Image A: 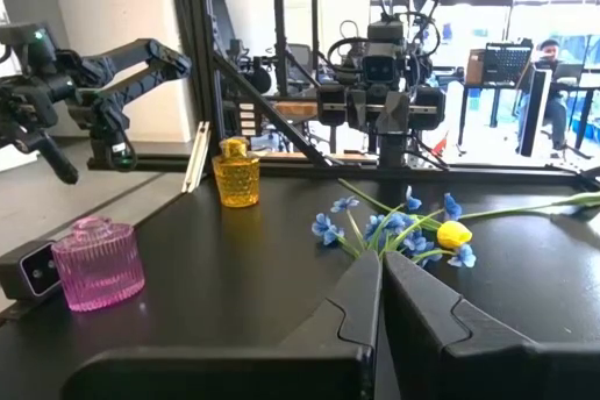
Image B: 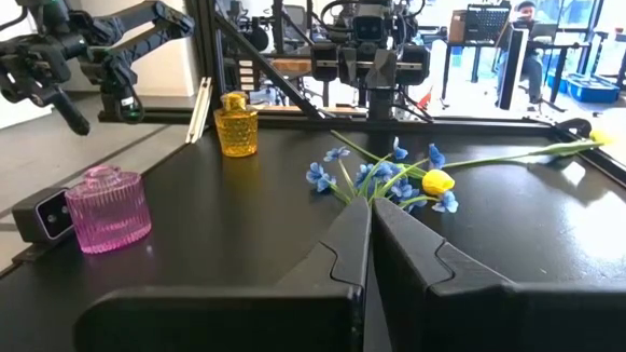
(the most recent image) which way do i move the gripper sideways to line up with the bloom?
right
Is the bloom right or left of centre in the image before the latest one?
right
